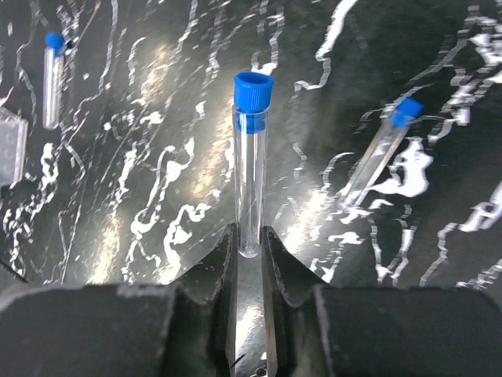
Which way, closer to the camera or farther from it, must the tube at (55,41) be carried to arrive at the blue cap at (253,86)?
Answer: closer
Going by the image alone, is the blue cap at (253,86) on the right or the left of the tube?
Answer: right
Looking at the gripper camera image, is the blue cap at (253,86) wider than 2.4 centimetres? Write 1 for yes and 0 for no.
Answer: 0
